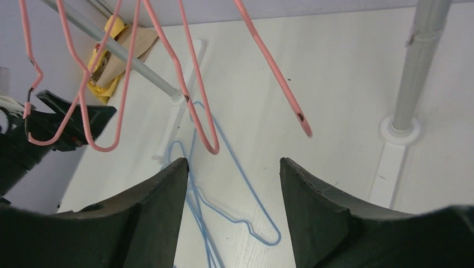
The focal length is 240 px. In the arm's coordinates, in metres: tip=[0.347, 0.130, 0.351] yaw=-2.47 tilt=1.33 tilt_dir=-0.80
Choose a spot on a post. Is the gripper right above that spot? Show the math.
Post: pixel (420, 51)
Spot straight below the gripper: (309, 213)
Gap right in the image ≈ 0.148 m
Gap up in the image ≈ 0.116 m
Image right, in the arm's axes = (cos(yaw), sin(yaw)) = (cos(-2.47), sin(-2.47)) = (-0.783, -0.622)
Image up, in the arm's axes = (-sin(yaw), cos(yaw)) = (0.622, -0.783)
Move = gap right * image right + gap up * image up = 0.148 * (-0.783, -0.622) + 0.116 * (0.622, -0.783) = (-0.044, -0.183) m
New position = tip + move = (0.347, 0.130) + (-0.044, -0.183) = (0.303, -0.053) m
Distance to move = sqrt((-0.044)^2 + (-0.183)^2) = 0.188 m
Lined up (within 0.02 m)? 0.188 >= 0.02, so no
